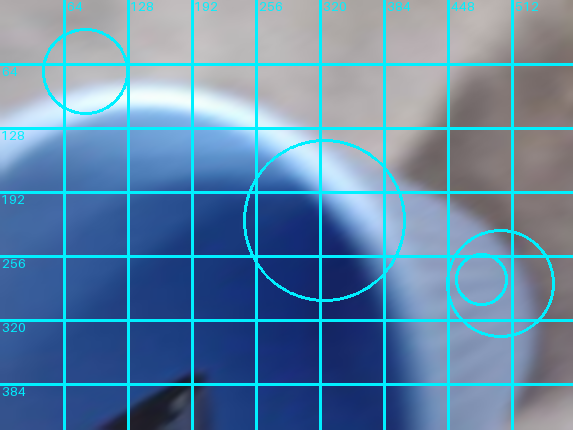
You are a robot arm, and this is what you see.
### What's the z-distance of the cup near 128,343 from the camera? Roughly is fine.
18 cm

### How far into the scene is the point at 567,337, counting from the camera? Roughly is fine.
20 cm

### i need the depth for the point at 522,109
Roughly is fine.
21 cm

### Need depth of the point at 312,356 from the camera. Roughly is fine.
22 cm

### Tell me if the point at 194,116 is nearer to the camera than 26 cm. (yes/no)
yes

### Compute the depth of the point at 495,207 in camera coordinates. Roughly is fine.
21 cm

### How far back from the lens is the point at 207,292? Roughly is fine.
19 cm

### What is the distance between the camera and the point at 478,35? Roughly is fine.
21 cm

